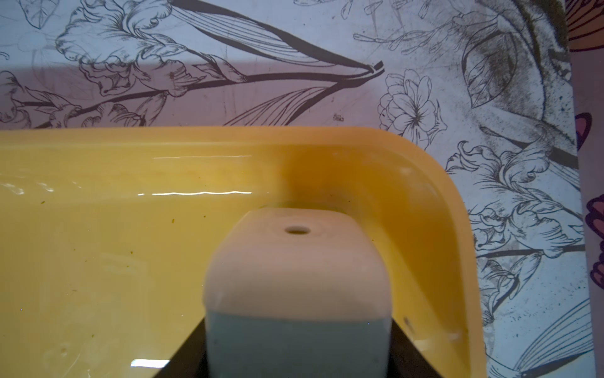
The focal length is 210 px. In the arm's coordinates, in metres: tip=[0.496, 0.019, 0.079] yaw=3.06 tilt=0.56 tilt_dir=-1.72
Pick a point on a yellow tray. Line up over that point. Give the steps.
Yellow tray: pixel (122, 205)
Going straight down, the gripper lands at: (294, 266)
Offset right in the picture ~ -0.128 m
Offset up in the picture ~ 0.041 m
Picture right, in the arm's axes = (cos(yaw), sin(yaw)) = (cos(3.06), sin(3.06)) = (-0.997, 0.082)
Picture up, in the arm's axes = (-sin(yaw), cos(yaw)) = (-0.082, -0.997)
Move = offset right * picture right + offset up * picture up = -0.128 * (-0.997, 0.082) + 0.041 * (-0.082, -0.997) = (0.124, -0.051) m
Target = tip + move = (0.496, 0.019) + (0.124, -0.051) = (0.620, -0.032) m
Length of the move = sqrt(0.124**2 + (-0.051)**2) = 0.134 m
Lined up before moving (within 0.02 m)? 0.134 >= 0.02, so no
